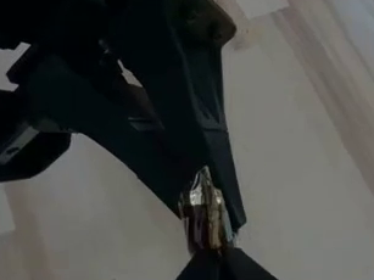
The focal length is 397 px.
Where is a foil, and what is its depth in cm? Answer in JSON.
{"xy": [203, 208], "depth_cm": 11.9}
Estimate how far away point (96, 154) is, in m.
0.30
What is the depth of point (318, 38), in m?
0.33
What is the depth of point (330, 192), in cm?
28.8
